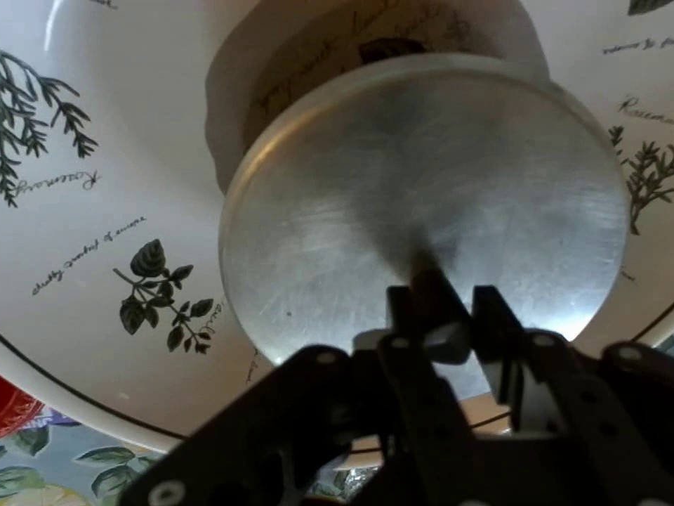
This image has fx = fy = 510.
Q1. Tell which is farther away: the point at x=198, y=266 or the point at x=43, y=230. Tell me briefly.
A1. The point at x=198, y=266, it's more distant.

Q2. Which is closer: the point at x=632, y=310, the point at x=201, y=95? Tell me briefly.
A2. It looks like the point at x=201, y=95 is nearer.

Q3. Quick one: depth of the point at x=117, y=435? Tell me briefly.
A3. Roughly 233 mm from the viewpoint.

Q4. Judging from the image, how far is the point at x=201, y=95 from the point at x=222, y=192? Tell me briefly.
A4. Estimated: 46 mm.

